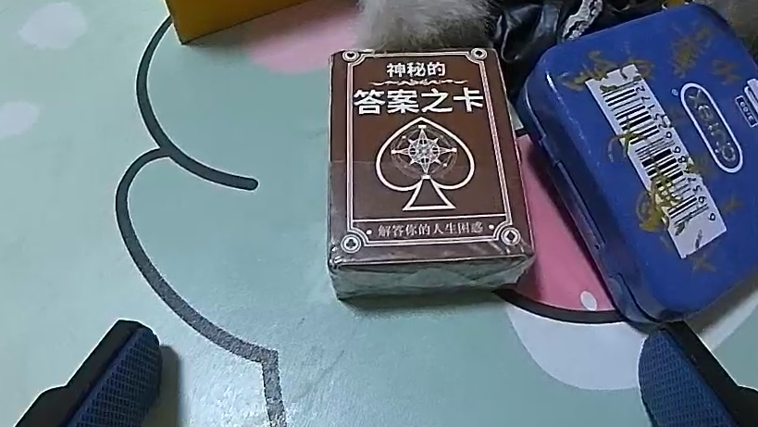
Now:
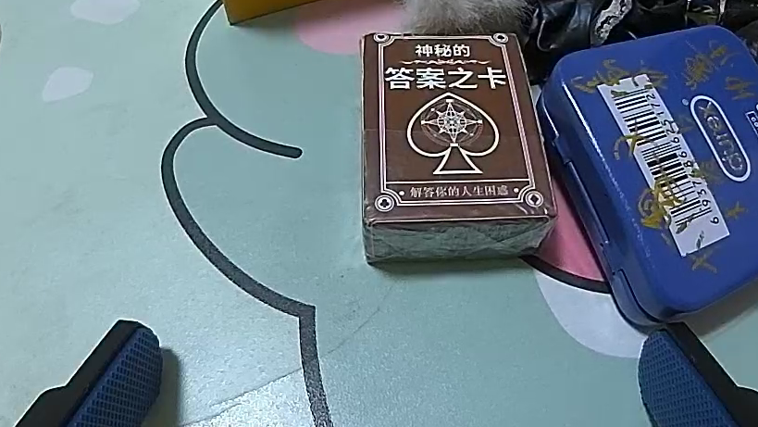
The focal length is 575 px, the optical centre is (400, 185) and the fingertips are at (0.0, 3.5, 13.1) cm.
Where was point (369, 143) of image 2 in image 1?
[336, 176]
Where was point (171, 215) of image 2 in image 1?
[127, 258]
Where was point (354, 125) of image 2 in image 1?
[320, 155]
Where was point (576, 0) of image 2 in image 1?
[541, 5]
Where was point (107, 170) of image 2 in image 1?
[59, 214]
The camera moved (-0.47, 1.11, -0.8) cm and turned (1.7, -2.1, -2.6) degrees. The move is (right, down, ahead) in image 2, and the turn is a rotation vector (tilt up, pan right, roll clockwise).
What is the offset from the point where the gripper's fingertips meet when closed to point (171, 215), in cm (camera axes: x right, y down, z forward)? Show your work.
In image 1: (127, 258)
Lens distortion: significant, but it mostly cancels in the depth
Without the rotation = (127, 258) rotated by (-1.7, 2.1, 2.6) degrees = (148, 262)
Disparity in y = 262 − 215 = 47 px
Pixels from centre = 262 − 185 = 77 px
Depth = (focal length × move down − pixels from centre × move ahead) / disparity = (575 × 1.11 − 77 × (-0.8)) / 47 = (638.25 − (-61.6)) / 47 = 699.85 / 47 = 14.9 cm
Right of the camera ≈ -6.3 cm
Down from the camera ≈ 0.8 cm
From the fingertips = (right, down, depth) − fingertips = (-6.3, 0.8, 14.9) − (0.0, 3.5, 13.1) = (-6.3, -2.7, 1.8) cm
If I closed now, would that point be between the fingertips? no
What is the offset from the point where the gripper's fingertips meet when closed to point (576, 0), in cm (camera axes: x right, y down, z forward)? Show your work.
In image 1: (541, 5)
Lens distortion: too large to triangulate
Depth by eye ≈ 15.0 cm
Right of the camera ≈ 4.9 cm
Down from the camera ≈ -5.2 cm
From the fingertips = (right, down, depth) − fingertips = (4.9, -5.2, 15.0) − (0.0, 3.5, 13.1) = (4.9, -8.7, 1.9) cm
If I closed now, would that point be between the fingertips? no
